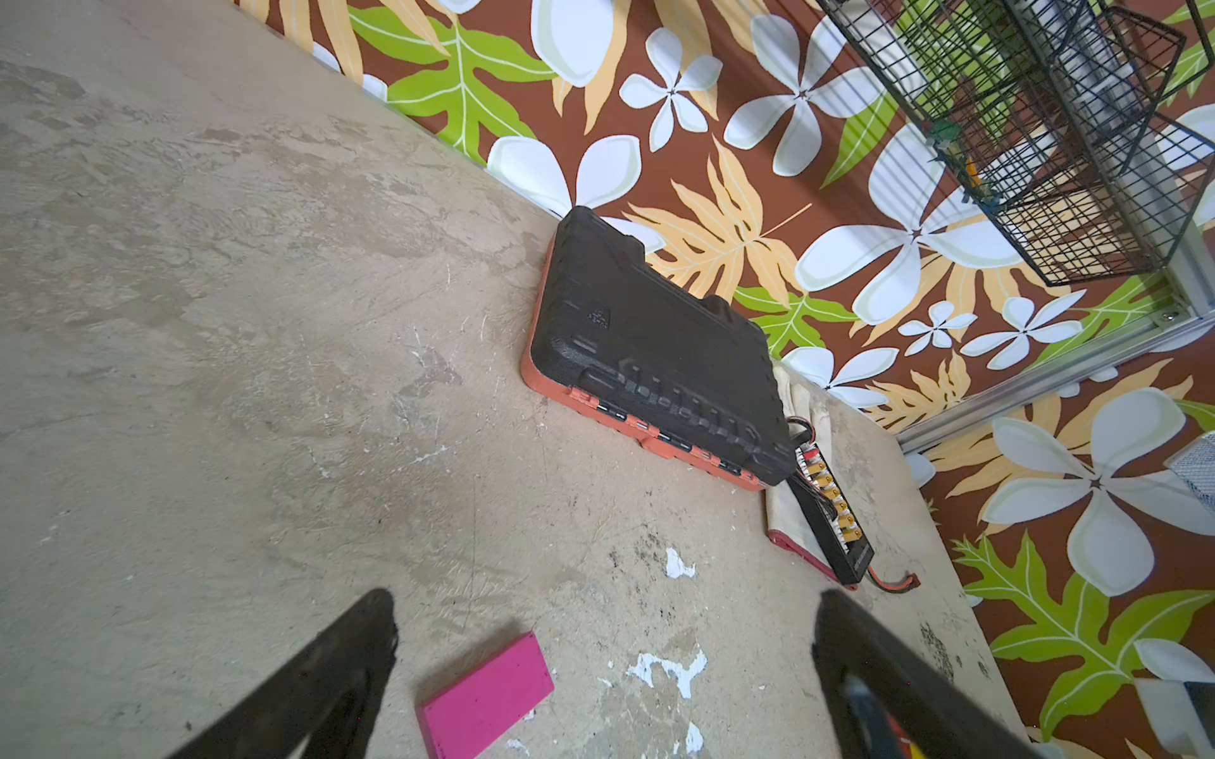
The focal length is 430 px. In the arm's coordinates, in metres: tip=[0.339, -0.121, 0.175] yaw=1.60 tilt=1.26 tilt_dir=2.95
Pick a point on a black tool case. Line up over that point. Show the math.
Black tool case: pixel (657, 342)
Spot straight below the gripper: (396, 706)
Error right in the image ≈ 0.122 m
Error up in the image ≈ 0.232 m
Image right, in the arm's axes = (cos(yaw), sin(yaw)) = (cos(1.60), sin(1.60)) = (-0.029, 1.000)
Image up, in the arm's axes = (-sin(yaw), cos(yaw)) = (-1.000, -0.029)
Move = error right · image right + error up · image up = 0.122 · (-0.029, 1.000) + 0.232 · (-1.000, -0.029) = (-0.236, 0.115) m
New position = tip + move = (0.339, -0.121) + (-0.236, 0.115) = (0.103, -0.006) m
Distance to move = √((-0.236)² + 0.115²) = 0.263 m
Lined up already (within 0.02 m)? 0.263 ≥ 0.02, so no
